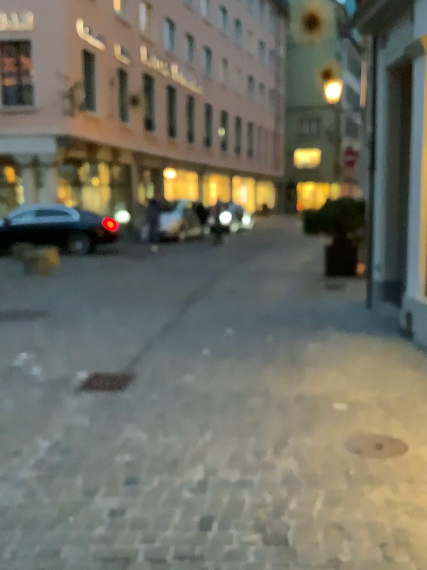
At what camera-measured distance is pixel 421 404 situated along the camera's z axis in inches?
159

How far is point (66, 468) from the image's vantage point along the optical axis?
325 cm

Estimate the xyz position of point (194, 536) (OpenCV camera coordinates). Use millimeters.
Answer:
(-75, 1001, 2518)

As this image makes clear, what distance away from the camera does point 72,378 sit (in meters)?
4.94

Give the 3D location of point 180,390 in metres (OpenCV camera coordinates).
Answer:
(-0.24, 0.76, 4.60)

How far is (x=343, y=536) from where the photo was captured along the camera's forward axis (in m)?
2.47

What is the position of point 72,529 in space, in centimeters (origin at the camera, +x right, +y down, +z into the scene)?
(-58, 101, 262)

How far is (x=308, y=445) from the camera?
3.42m

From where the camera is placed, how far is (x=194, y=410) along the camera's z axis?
162 inches

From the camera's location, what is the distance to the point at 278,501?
2.79 metres

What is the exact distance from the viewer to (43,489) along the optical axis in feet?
9.91

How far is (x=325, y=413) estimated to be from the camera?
13.0 feet
